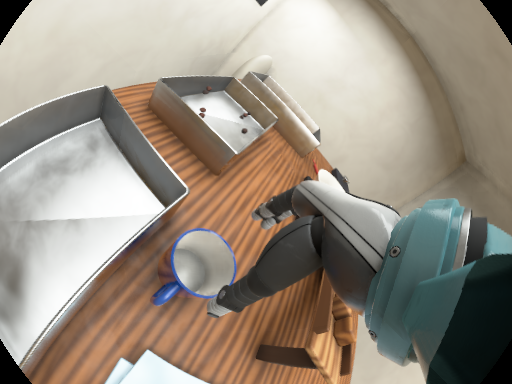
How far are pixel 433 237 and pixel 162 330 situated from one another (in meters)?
0.305

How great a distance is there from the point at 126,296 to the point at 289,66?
227.0 centimetres

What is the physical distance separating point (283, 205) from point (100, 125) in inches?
15.15

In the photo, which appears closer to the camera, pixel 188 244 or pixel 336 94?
pixel 188 244

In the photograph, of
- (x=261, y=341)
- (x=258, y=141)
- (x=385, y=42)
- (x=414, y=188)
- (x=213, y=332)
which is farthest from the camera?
(x=414, y=188)

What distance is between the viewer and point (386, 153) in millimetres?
1809

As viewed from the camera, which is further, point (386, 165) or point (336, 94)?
point (386, 165)

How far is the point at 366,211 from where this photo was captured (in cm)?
6.2

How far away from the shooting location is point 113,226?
0.205 metres

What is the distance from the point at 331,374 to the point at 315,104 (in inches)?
87.15

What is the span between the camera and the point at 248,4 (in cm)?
103.1

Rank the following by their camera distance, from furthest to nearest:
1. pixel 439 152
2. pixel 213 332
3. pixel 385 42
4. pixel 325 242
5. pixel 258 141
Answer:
pixel 439 152, pixel 385 42, pixel 258 141, pixel 213 332, pixel 325 242

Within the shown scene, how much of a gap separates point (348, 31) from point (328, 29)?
0.231m

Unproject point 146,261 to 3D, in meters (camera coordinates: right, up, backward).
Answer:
(-0.169, -0.107, -0.224)

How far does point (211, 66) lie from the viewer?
1760mm

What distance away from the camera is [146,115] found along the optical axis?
35.6 centimetres

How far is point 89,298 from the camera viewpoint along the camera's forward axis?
130 millimetres

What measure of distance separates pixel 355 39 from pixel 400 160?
1599mm

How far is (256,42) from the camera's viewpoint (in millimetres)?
1603

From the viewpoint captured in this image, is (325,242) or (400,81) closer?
(325,242)

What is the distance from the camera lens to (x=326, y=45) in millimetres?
1396

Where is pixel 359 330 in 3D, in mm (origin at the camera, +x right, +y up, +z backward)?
(1131, -1514, -1287)

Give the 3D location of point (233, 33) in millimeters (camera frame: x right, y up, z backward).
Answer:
(-248, 1744, -1396)
